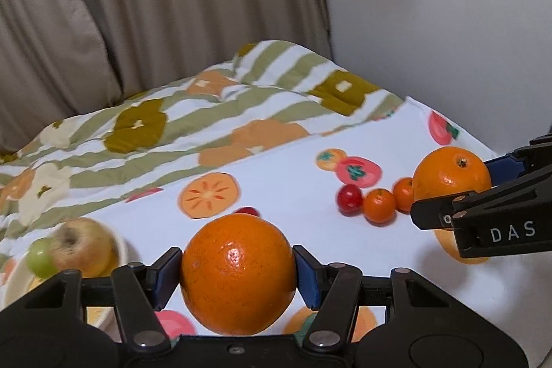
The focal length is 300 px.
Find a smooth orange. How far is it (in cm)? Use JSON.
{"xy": [238, 274], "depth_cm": 11.8}
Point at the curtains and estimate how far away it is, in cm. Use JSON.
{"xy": [82, 8], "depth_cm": 89.1}
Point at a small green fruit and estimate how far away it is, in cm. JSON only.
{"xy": [41, 262], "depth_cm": 29.5}
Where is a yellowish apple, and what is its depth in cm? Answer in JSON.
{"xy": [82, 246], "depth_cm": 27.9}
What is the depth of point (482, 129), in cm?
64.6
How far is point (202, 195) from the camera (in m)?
0.390
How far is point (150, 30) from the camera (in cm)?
114.3
